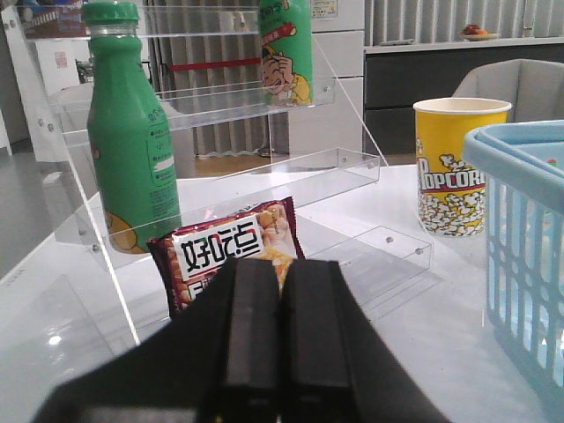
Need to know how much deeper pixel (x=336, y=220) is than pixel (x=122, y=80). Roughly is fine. 35 centimeters
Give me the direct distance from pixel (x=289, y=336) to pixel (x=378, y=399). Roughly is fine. 2 centimeters
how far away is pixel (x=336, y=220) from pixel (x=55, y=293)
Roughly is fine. 40 centimeters
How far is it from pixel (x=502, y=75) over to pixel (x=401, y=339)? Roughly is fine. 157 centimeters
